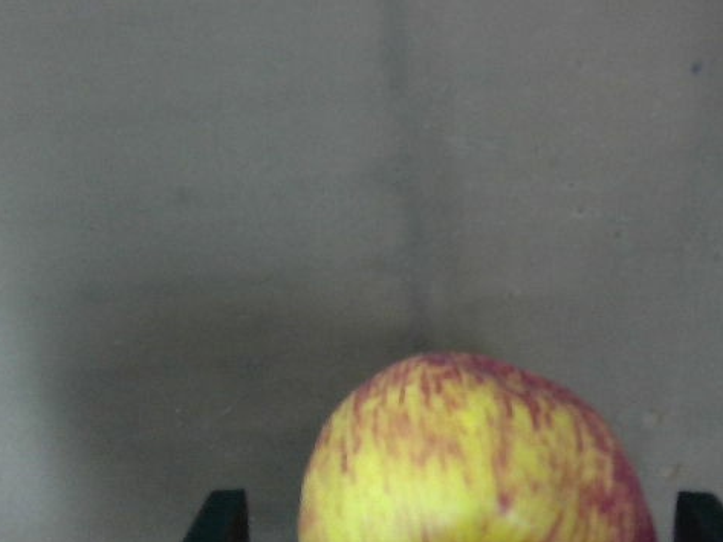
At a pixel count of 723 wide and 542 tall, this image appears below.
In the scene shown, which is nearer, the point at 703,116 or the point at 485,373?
the point at 485,373

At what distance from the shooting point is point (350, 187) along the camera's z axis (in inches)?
6.33

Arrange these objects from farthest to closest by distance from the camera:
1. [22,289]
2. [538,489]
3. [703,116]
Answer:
[22,289] → [703,116] → [538,489]

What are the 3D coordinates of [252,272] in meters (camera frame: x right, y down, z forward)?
(-0.025, 0.000, 0.167)

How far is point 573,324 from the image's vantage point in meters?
0.163

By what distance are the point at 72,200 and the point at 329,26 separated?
71mm

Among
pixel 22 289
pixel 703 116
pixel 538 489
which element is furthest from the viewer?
pixel 22 289

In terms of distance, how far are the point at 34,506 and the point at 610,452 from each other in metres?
0.145

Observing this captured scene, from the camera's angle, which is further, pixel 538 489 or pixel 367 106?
pixel 367 106

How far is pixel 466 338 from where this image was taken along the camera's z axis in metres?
0.166

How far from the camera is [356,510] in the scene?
0.367 ft

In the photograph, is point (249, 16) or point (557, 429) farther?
point (249, 16)

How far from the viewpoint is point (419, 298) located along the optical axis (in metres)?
0.165

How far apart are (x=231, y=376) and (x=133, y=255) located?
36mm

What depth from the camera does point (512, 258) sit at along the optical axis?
0.161m

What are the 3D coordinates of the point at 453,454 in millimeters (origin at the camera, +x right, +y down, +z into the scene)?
(14, 29, 111)

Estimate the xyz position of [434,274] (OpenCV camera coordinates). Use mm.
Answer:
(17, 1, 163)

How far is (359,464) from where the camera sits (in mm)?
116

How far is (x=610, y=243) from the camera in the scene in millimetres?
158

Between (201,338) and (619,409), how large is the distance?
101 mm

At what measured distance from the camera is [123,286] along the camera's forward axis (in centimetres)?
17.1

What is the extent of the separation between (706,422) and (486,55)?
0.100 metres
